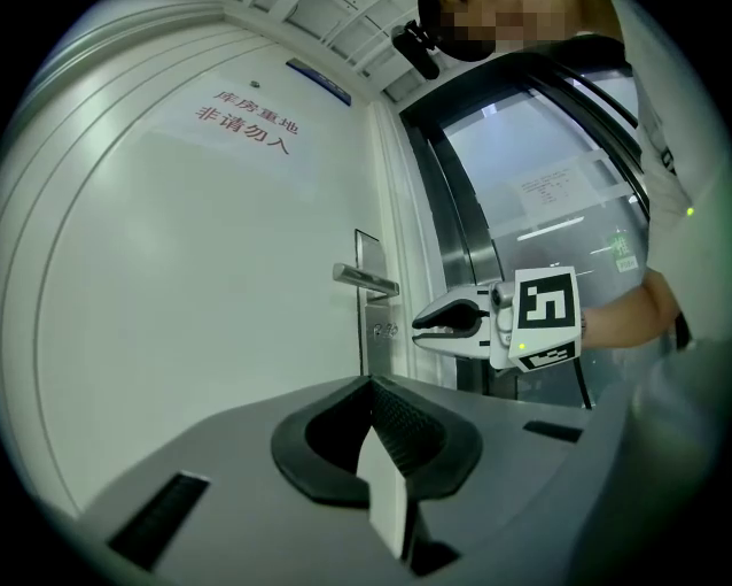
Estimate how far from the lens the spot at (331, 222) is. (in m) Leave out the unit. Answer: 0.293
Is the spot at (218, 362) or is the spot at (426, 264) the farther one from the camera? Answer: spot at (426, 264)
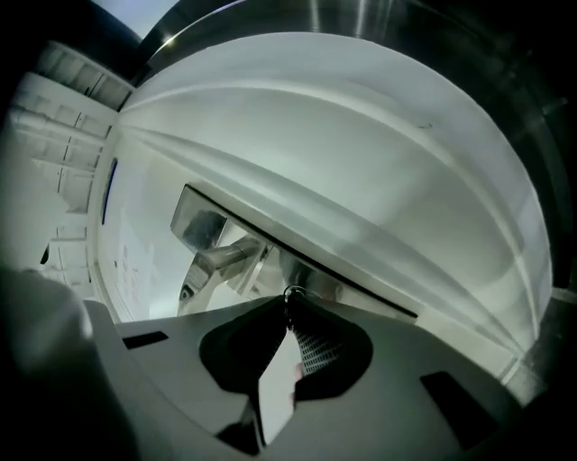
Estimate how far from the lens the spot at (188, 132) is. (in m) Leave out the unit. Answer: 0.114
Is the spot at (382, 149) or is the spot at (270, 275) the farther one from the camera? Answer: spot at (270, 275)
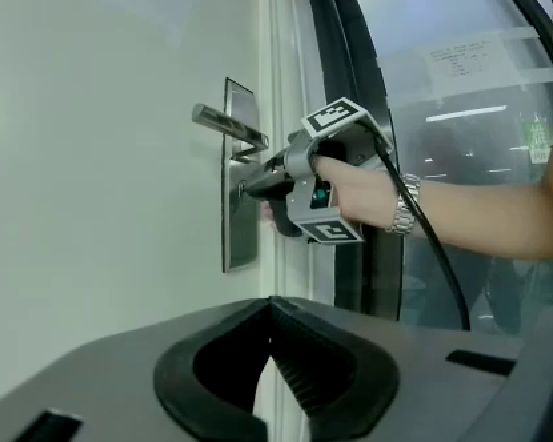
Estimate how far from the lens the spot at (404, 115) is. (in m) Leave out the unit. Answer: 0.556
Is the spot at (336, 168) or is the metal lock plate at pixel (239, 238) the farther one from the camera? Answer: metal lock plate at pixel (239, 238)
